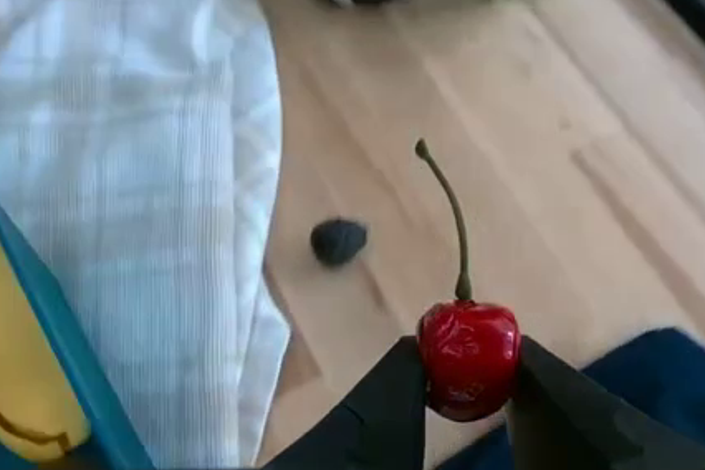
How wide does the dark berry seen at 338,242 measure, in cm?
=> Around 2.7 cm across.
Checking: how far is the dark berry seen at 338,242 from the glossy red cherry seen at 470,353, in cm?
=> I get 17.0 cm.
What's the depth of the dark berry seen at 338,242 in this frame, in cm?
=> Its depth is about 25.6 cm.
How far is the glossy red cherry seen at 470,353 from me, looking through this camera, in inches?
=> It's about 3.7 in away.
